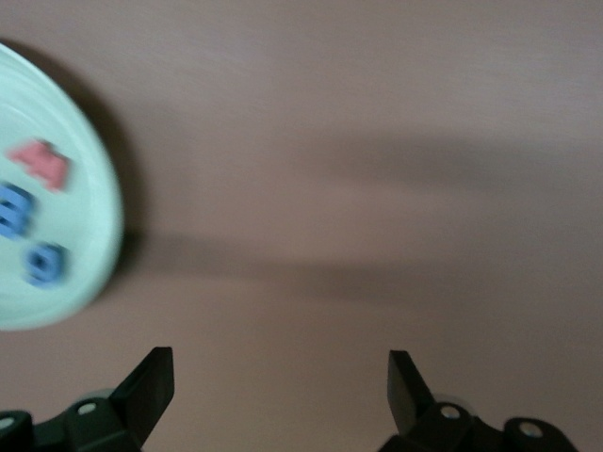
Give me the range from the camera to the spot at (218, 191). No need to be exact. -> 25 cm
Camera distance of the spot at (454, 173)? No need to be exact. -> 25 cm
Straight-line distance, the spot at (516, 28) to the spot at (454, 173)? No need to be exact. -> 9 cm
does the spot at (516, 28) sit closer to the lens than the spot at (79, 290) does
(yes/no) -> Yes
